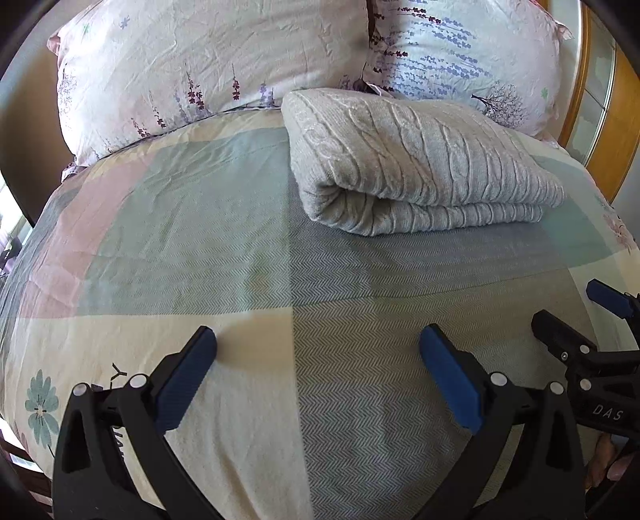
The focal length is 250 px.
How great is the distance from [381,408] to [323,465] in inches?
1.26

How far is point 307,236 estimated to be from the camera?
0.136 meters

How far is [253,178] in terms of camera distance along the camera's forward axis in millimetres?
172

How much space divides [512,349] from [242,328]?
0.133m

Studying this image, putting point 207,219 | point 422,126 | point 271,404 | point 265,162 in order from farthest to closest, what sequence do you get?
point 265,162
point 207,219
point 422,126
point 271,404

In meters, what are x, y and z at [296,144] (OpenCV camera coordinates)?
(-0.011, -0.064, 0.119)

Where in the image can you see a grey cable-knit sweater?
(416, 164)

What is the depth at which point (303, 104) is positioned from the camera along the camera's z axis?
12.6cm

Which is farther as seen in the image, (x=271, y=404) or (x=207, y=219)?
(x=207, y=219)

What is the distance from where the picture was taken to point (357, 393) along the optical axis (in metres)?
0.087

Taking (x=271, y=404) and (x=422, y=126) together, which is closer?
(x=271, y=404)

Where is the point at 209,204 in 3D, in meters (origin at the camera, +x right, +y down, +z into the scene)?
(-0.075, -0.042, 0.156)

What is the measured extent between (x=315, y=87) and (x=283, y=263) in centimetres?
25.2

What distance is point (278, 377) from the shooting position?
0.300ft

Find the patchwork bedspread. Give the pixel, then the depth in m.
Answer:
(200, 240), 0.136 m

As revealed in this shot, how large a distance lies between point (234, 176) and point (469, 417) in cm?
20.2

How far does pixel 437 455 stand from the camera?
0.067 metres

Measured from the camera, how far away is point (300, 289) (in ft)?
0.382

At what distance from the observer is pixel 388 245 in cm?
13.1
